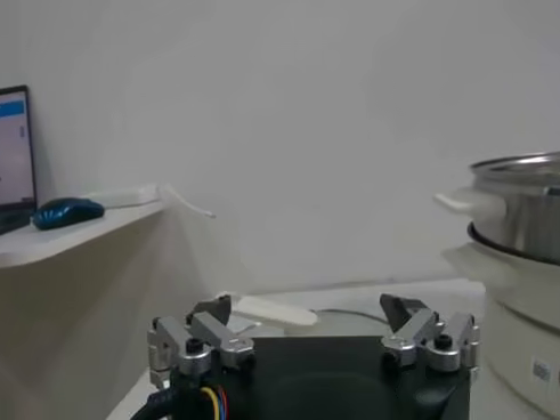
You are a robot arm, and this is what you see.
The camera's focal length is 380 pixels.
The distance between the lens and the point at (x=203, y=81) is 671 millimetres.
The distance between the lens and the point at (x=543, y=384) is 324 millimetres.
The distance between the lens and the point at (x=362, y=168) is 668 millimetres.
